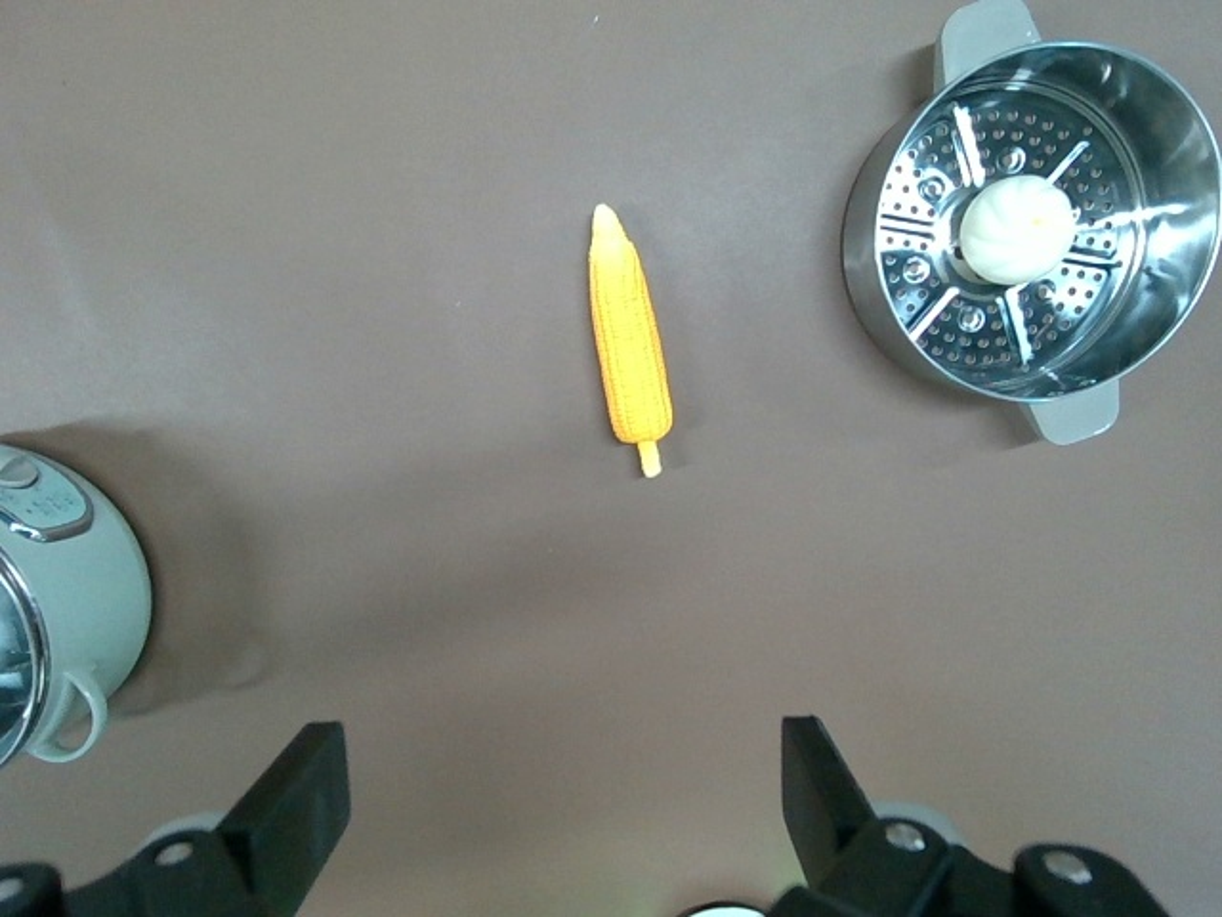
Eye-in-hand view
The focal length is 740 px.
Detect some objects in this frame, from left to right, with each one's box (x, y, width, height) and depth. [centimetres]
yellow corn cob: [588, 204, 84, 274], 55.9 cm
metal steamer pot: [842, 0, 380, 445], 55.4 cm
white egg: [960, 176, 117, 111], 53.4 cm

